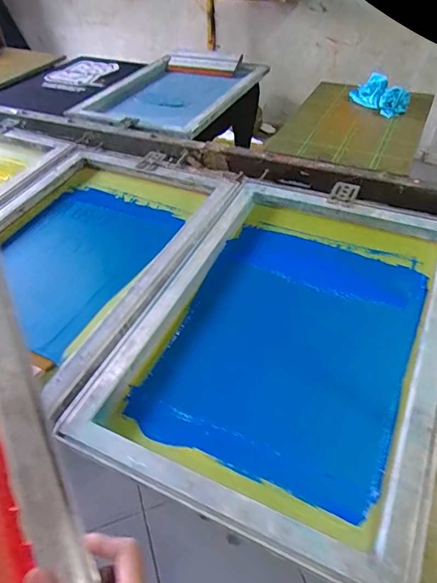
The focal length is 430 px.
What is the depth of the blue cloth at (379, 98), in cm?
137.7
